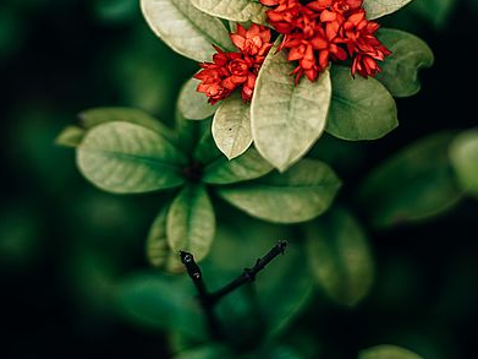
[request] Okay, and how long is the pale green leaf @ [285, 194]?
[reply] Around 0.027 m
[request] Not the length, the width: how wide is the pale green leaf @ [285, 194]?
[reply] Around 0.011 m
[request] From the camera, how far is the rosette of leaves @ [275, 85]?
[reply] Around 0.232 m
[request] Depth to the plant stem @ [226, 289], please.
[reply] Around 0.261 m
